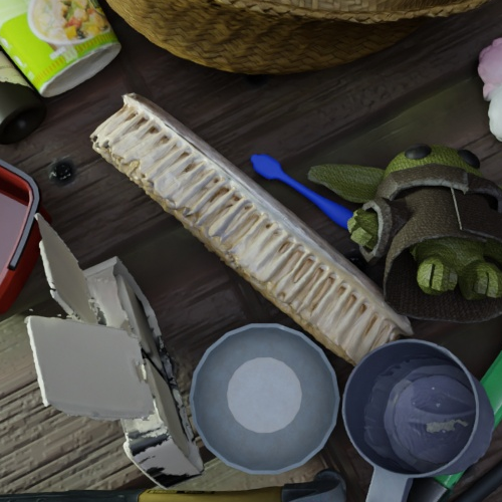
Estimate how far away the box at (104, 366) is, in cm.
59.0
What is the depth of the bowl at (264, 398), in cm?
67.0
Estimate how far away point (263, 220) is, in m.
0.633
